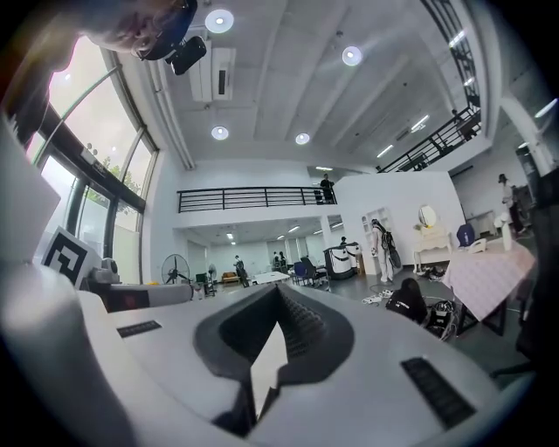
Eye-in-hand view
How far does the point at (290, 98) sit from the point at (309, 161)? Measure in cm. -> 261
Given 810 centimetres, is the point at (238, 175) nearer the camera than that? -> Yes.
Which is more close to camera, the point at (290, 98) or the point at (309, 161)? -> point at (290, 98)
